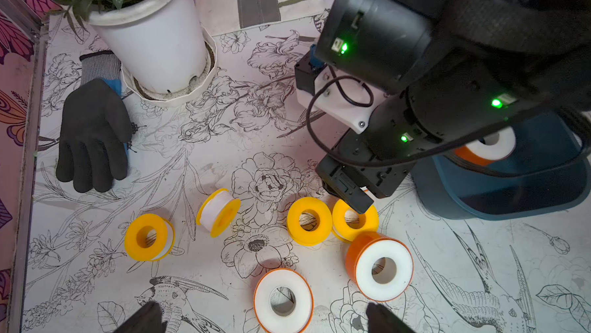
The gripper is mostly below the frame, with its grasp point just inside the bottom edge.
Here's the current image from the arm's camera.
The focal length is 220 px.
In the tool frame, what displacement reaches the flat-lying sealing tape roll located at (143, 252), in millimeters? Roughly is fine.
left 159, down 109, forward 161

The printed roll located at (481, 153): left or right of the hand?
right

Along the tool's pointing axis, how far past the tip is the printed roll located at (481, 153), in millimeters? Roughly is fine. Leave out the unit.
221

